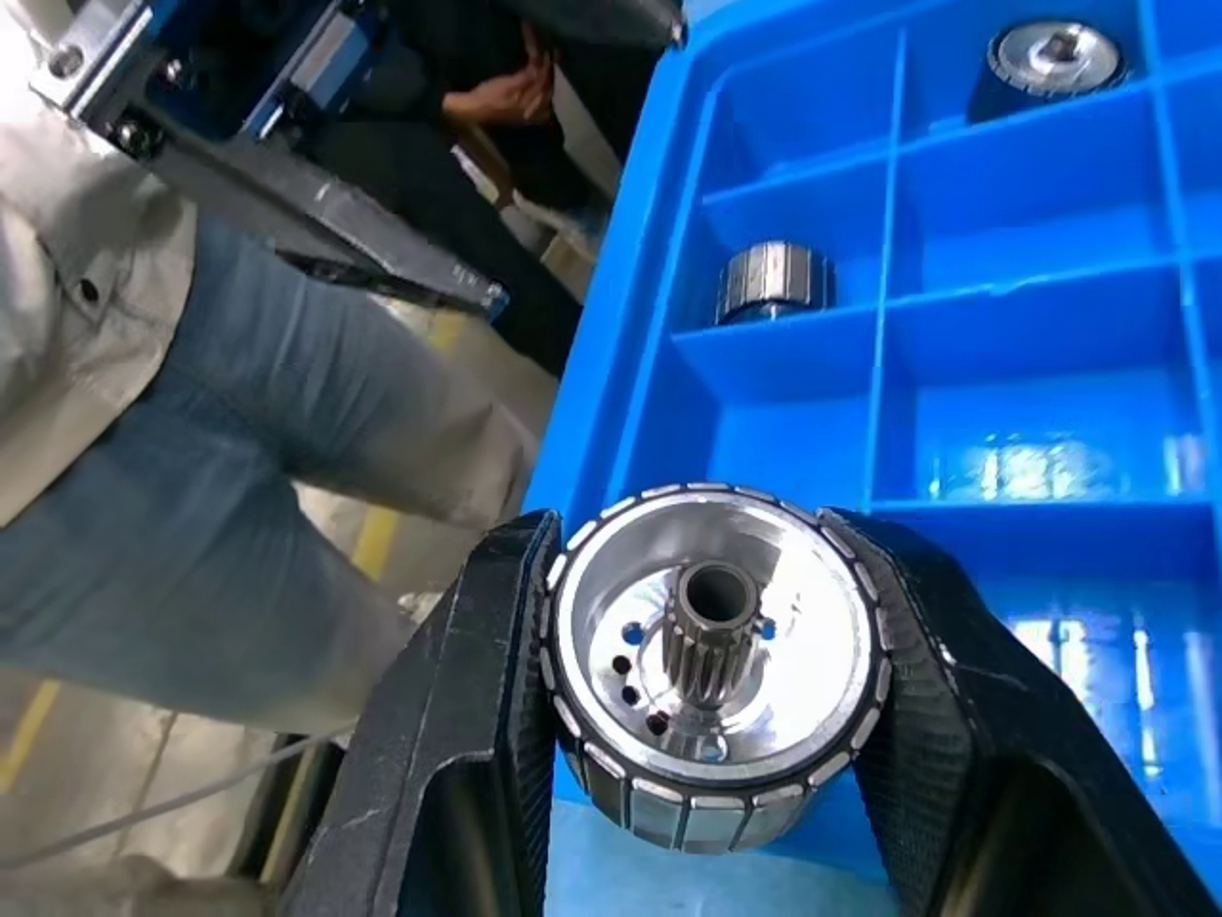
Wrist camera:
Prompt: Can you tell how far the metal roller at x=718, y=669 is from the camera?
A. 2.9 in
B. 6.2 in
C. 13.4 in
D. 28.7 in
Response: A.

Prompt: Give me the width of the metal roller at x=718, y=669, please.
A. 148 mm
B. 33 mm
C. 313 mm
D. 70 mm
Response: B.

